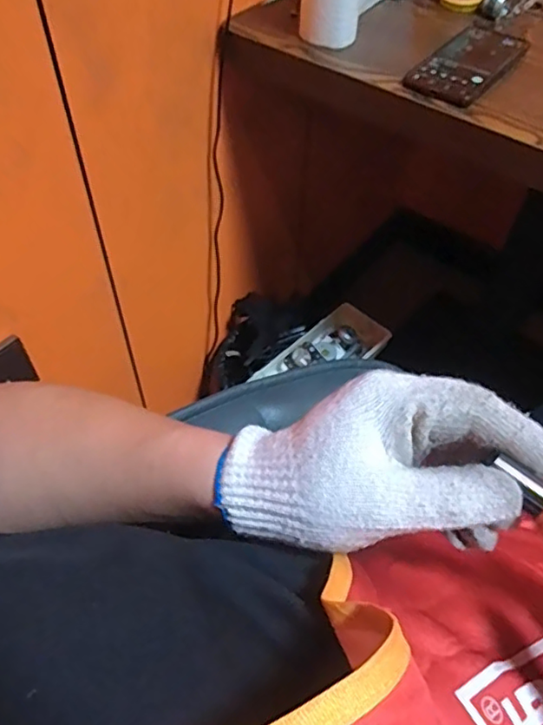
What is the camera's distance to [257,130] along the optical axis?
80.5 centimetres

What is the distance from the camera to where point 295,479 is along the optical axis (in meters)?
0.279

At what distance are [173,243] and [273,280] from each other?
320 millimetres

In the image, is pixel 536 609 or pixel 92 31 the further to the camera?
pixel 92 31

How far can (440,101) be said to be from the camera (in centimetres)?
55.4

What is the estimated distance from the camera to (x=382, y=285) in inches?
50.57

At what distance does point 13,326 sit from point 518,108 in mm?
574

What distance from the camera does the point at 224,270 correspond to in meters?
0.894

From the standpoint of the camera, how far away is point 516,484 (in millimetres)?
255

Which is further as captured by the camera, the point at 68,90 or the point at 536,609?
the point at 68,90

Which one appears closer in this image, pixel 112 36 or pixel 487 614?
pixel 487 614

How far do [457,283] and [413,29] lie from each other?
0.641 metres

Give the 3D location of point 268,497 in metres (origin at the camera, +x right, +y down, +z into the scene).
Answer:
(-0.001, 0.066, 0.287)

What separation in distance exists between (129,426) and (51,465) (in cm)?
5.1

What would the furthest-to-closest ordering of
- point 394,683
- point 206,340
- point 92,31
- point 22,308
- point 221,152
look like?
1. point 206,340
2. point 221,152
3. point 22,308
4. point 92,31
5. point 394,683

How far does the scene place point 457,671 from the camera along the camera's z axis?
249 mm

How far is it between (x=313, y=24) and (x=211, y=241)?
0.314m

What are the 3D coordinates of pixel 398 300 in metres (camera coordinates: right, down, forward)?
(0.282, -0.136, 1.280)

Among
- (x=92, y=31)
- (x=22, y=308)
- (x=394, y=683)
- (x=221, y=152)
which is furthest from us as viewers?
(x=221, y=152)

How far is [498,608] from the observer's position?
30.3 cm

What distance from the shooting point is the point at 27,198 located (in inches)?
22.74

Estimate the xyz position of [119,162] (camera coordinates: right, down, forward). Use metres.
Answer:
(-0.163, -0.214, 0.626)

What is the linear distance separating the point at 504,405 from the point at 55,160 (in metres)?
0.489
